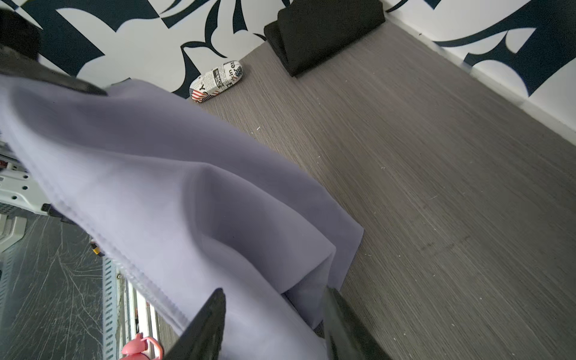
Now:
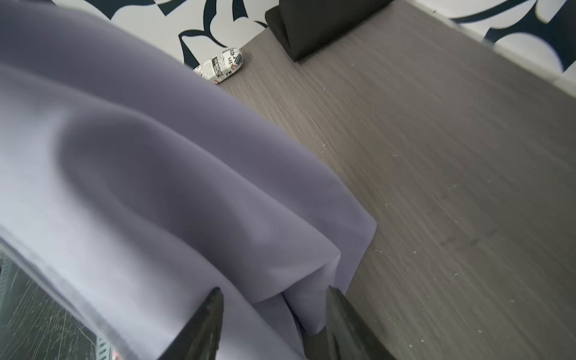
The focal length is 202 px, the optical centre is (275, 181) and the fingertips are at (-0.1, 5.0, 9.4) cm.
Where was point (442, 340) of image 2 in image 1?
[421, 333]
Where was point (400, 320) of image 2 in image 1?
[386, 316]
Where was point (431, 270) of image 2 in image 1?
[413, 272]
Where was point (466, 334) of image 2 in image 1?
[442, 328]
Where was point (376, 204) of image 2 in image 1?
[366, 212]
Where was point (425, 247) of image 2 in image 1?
[408, 251]
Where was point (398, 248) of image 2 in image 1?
[385, 252]
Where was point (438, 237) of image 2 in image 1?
[419, 242]
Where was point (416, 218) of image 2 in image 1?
[401, 225]
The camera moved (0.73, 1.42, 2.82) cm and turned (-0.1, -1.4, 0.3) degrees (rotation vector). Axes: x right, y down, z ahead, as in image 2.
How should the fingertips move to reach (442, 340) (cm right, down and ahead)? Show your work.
In image 1: (421, 333)
Lens distortion: small
With the camera's turn undone = (421, 333) rotated by (0.1, 1.4, -0.3) degrees = (429, 334)
Shift in x = 429 - 442 = -13 px
Pixels from centre = 429 - 275 = 154 px
Depth = (focal length * move right - pixels from centre * move ahead) / shift = (202 * 0.73 - 154 * 2.82) / (-13) = (147.46 - 434.28) / (-13) = -286.82 / (-13) = 22.1 cm
Right of the camera ~ 18.4 cm
Down from the camera ~ 16.3 cm
From the fingertips = (right, down, depth) - fingertips = (18.4, 16.3, 22.1) - (-0.1, 5.0, 9.4) = (18.5, 11.3, 12.7) cm
Would closing now pinch that exact spot? no
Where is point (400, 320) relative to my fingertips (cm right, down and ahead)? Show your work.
In image 1: (386, 316)
Lens distortion: small
With the camera's turn undone = (386, 316) rotated by (0.1, 1.4, -0.3) degrees = (393, 317)
Shift in x = 393 - 400 = -7 px, too small to triangulate
Depth ~ 24.4 cm
Right of the camera ~ 15.2 cm
Down from the camera ~ 15.7 cm
From the fingertips = (right, down, depth) - fingertips = (15.2, 15.7, 24.4) - (-0.1, 5.0, 9.4) = (15.3, 10.7, 15.0) cm
Would closing now pinch that exact spot? no
